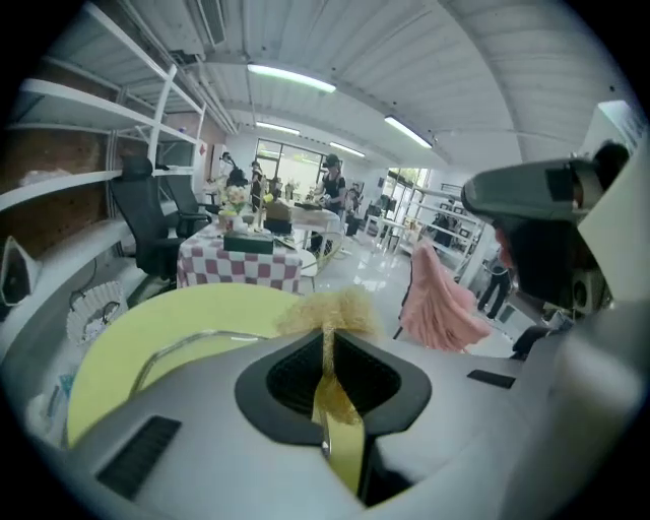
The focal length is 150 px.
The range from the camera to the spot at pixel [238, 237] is 70 centimeters.
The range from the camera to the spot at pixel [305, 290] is 165 centimeters.
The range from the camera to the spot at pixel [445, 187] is 384 centimeters.
